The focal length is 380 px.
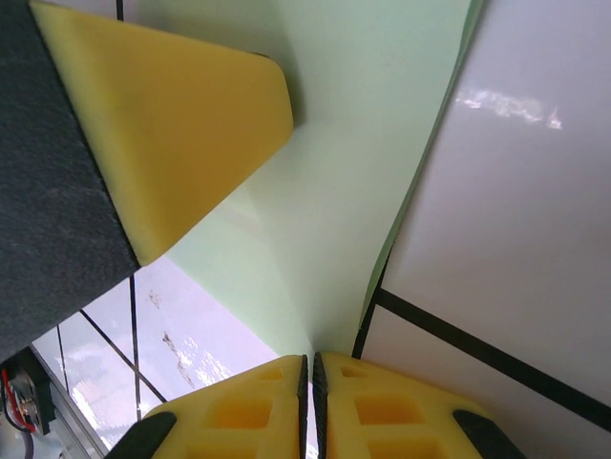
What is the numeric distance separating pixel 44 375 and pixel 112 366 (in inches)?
6.18

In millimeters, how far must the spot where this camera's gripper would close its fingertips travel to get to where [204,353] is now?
52

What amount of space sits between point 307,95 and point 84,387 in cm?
25.0

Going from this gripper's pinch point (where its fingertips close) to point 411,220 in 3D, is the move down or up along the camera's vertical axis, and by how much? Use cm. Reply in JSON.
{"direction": "up", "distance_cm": 3.7}

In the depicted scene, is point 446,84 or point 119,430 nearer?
point 446,84

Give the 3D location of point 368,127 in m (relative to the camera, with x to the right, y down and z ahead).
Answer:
(0.012, -0.020, 0.070)

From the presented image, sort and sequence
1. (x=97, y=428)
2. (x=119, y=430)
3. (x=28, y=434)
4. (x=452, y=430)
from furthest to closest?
(x=28, y=434), (x=97, y=428), (x=119, y=430), (x=452, y=430)

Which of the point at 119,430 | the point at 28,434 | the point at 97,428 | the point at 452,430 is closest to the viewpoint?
the point at 452,430

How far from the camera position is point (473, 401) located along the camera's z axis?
0.226 ft

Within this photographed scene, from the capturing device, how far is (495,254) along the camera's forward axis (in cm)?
6.2

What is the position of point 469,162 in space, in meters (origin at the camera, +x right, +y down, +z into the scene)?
(0.027, -0.012, 0.061)

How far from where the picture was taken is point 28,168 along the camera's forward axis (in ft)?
0.156

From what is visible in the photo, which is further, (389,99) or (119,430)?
(119,430)

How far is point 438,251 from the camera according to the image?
68mm

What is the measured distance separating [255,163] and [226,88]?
14mm

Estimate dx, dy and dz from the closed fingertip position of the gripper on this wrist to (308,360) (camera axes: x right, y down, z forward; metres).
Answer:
(-0.001, -0.002, 0.004)

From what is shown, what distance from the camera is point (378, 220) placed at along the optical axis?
0.243 feet

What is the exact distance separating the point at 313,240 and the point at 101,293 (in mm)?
44

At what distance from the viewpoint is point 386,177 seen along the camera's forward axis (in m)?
0.071

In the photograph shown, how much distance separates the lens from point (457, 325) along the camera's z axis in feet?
0.226

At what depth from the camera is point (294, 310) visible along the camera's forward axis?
0.314 feet

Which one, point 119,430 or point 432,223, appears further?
point 119,430

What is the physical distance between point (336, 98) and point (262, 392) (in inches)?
2.28

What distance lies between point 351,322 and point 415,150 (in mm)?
40

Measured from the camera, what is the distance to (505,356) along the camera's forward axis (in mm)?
65

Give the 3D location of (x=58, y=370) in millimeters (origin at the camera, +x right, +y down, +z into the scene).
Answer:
(-178, 99, 269)

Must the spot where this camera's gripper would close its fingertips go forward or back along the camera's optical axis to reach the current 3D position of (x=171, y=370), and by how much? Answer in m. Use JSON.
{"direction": "forward", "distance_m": 0.057}
